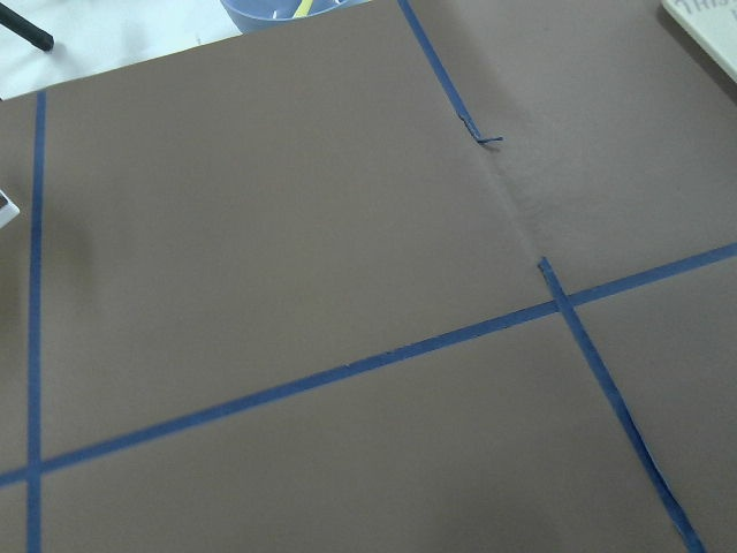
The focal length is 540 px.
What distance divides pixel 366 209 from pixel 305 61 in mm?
200

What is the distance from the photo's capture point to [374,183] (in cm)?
47.0

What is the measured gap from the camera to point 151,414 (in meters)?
0.389

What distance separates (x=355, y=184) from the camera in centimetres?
47.1

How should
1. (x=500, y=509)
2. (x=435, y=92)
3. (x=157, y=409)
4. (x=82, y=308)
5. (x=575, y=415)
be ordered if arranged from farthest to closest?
(x=435, y=92)
(x=82, y=308)
(x=157, y=409)
(x=575, y=415)
(x=500, y=509)

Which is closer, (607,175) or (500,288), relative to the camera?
(500,288)

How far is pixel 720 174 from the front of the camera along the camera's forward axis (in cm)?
44.0

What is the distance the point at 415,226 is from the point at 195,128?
0.802 ft

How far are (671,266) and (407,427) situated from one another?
0.771 ft

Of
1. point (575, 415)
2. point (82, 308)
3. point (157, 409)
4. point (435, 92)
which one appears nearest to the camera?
point (575, 415)

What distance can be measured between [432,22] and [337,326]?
0.354 meters

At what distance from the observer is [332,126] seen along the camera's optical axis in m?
0.507

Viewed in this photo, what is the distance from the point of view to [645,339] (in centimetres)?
38.0

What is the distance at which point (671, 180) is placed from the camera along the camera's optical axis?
442 millimetres

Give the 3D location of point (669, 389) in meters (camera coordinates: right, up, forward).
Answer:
(0.204, -0.075, 0.362)

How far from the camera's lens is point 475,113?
497 mm

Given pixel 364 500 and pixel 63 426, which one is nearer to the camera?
pixel 364 500

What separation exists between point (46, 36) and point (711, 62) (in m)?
0.822

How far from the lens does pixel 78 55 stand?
2.455 ft

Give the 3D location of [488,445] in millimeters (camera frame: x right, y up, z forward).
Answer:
(80, -110, 357)

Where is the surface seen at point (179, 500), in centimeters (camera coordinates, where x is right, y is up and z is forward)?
(-12.7, -14.8, 35.9)

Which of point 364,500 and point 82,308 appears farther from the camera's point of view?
point 82,308

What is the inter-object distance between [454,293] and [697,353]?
173 mm
